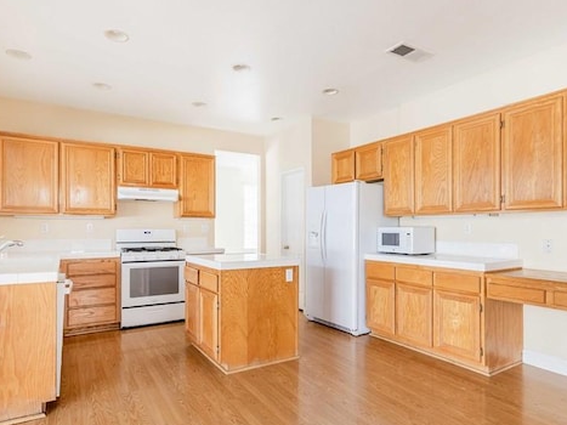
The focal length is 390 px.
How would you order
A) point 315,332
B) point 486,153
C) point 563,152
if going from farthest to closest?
1. point 315,332
2. point 486,153
3. point 563,152

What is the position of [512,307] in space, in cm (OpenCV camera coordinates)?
(201, 84, 333)

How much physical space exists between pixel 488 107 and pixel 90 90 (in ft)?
13.4

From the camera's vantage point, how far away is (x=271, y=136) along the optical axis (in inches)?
246

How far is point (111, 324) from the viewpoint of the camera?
182 inches

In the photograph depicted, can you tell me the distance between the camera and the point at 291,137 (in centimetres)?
570

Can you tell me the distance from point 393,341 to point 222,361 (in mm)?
1794

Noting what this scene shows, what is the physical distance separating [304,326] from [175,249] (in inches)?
78.5

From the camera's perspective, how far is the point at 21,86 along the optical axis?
4268 mm

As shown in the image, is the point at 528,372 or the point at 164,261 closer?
the point at 528,372

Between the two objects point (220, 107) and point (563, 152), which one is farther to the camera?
point (220, 107)

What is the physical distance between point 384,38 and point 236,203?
5.79 m

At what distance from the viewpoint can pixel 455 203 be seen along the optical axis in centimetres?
365

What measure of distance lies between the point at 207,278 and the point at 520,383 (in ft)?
8.72

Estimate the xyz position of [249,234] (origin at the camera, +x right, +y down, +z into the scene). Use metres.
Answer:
(-0.73, 0.50, 8.56)

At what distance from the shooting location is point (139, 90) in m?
4.33

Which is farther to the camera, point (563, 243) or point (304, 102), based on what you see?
point (304, 102)

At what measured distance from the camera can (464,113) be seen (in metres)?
3.96

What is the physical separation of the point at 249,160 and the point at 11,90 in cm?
341

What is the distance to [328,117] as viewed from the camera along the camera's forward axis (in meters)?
5.27

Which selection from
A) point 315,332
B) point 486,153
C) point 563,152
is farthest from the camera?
point 315,332

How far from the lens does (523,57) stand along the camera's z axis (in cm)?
339

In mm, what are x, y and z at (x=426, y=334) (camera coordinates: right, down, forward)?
(1328, 1130, 3546)
